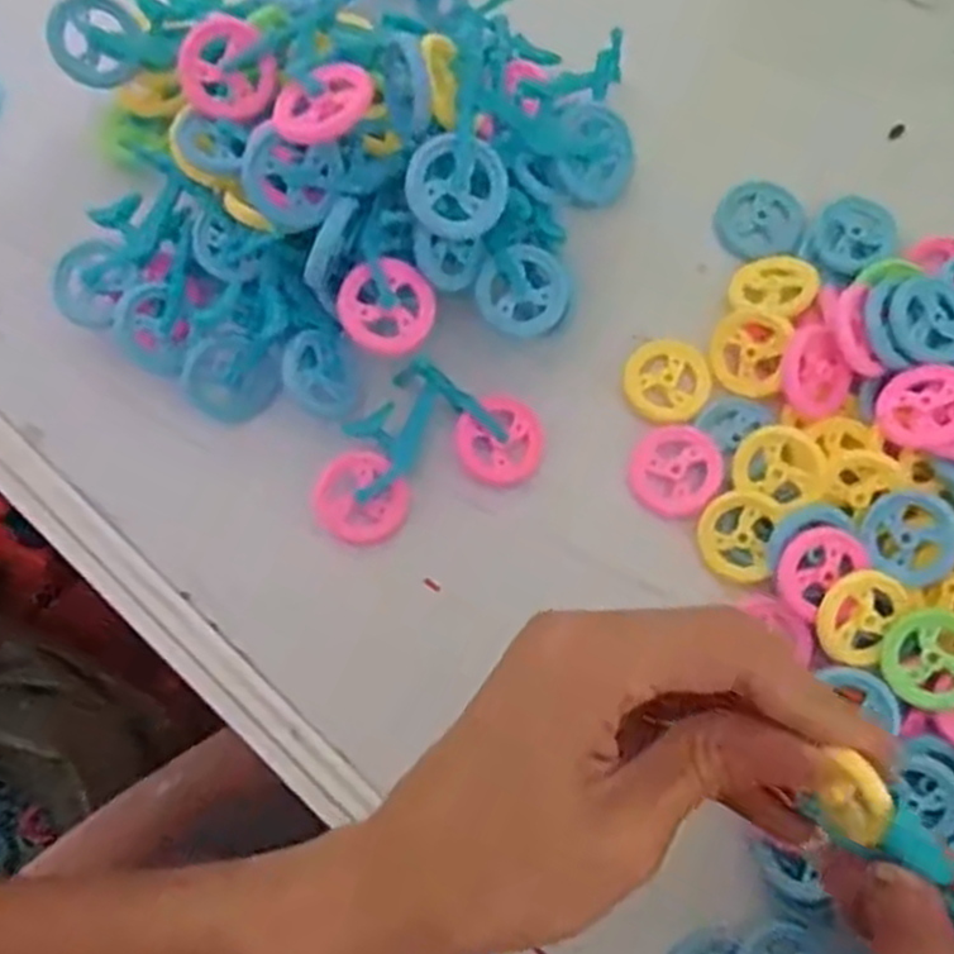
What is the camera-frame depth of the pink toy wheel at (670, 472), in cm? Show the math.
Edge pixels: (627, 472), (725, 472)
Actual size across the view ≈ 3.3 cm
Apparent size = 725 - 627 = 98 px
Focal length ≈ 1000 px
Depth = focal length * actual size / apparent size = 1000 * 3.3 / 98 = 33.7 cm
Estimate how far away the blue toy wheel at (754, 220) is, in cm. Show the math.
Edge pixels: (712, 221), (807, 220)
Actual size across the view ≈ 3.4 cm
Apparent size = sqrt((807 - 712)^2 + (221 - 220)^2) = 95 px
Depth = focal length * actual size / apparent size = 1000 * 3.4 / 95 = 35.8 cm
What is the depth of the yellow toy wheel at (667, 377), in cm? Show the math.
Edge pixels: (621, 383), (713, 383)
Actual size across the view ≈ 3.2 cm
Apparent size = 713 - 621 = 92 px
Depth = focal length * actual size / apparent size = 1000 * 3.2 / 92 = 34.8 cm
